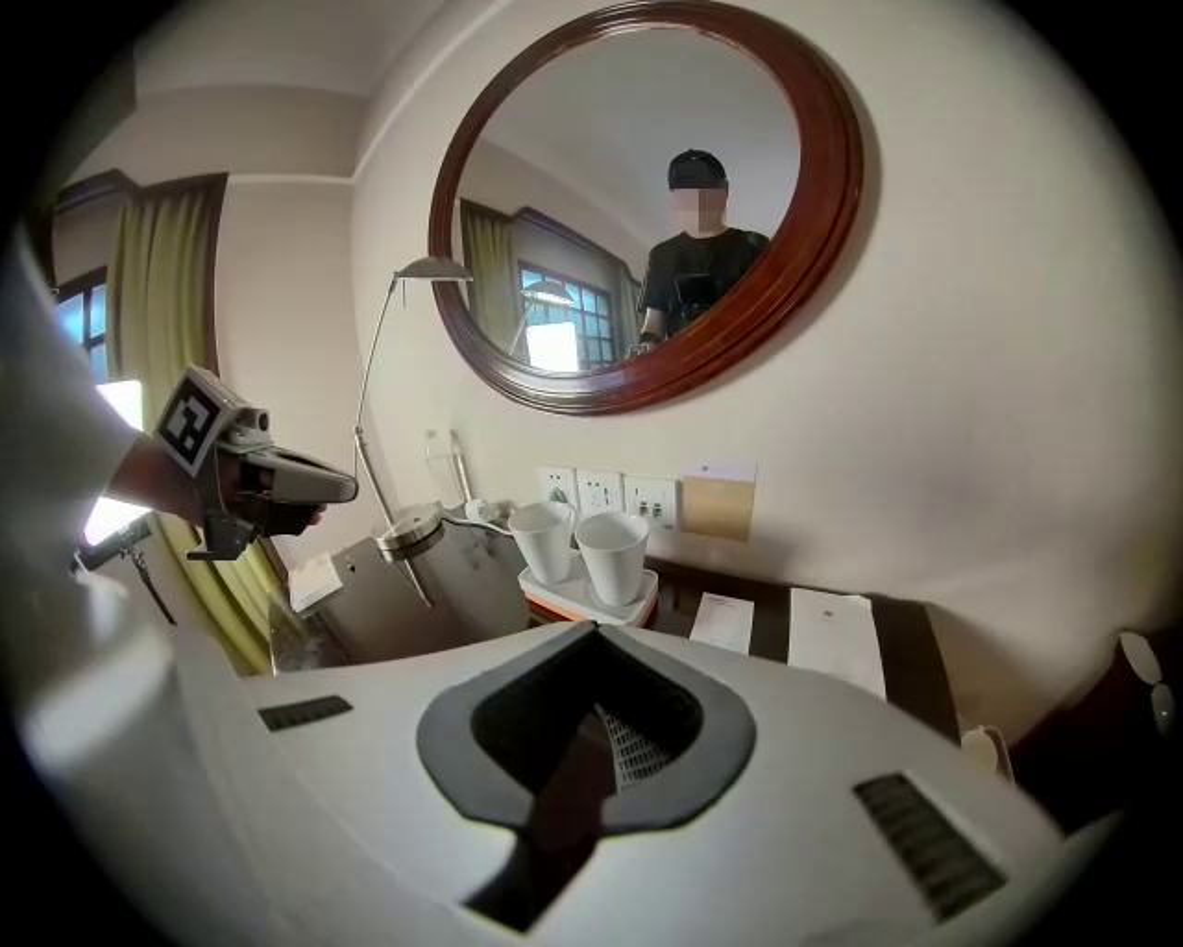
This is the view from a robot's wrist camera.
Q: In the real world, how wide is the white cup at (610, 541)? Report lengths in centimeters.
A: approximately 6.1 centimeters
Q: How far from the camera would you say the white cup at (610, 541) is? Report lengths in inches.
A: approximately 13.5 inches
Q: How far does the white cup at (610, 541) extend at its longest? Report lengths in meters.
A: approximately 0.110 meters
